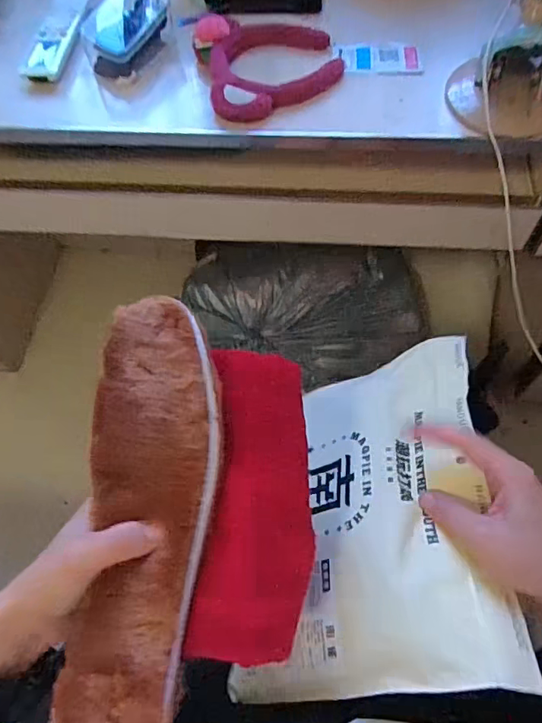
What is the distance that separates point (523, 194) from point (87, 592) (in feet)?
2.277

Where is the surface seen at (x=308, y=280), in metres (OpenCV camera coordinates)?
(0.075, -0.164, 1.029)

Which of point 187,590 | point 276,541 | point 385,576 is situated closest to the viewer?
point 187,590

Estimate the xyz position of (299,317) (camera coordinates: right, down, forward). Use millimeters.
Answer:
(59, -90, 1043)

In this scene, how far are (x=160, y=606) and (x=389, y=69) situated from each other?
631 mm

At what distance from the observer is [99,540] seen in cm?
30.2

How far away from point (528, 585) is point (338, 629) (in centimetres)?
12.6

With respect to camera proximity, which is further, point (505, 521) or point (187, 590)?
point (505, 521)

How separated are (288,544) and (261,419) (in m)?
0.079

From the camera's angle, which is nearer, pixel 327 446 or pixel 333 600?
pixel 333 600

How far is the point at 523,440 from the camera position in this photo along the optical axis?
113.4 cm

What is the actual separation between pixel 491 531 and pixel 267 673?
18.8 cm

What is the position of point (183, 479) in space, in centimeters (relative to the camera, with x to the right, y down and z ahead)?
(-5.0, 6.7, 28.8)

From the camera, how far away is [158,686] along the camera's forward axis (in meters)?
0.265

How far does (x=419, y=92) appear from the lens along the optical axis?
1.988 feet

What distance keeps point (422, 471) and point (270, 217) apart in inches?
27.71

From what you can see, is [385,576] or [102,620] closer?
[102,620]

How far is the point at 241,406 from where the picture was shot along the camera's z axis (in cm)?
32.2

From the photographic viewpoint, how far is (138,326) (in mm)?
317

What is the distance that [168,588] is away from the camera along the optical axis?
0.279m

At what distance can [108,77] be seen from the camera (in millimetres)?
632

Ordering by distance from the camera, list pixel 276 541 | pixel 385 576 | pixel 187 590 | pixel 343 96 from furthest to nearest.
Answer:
pixel 343 96, pixel 385 576, pixel 276 541, pixel 187 590

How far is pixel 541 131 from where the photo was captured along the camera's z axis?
0.572 m
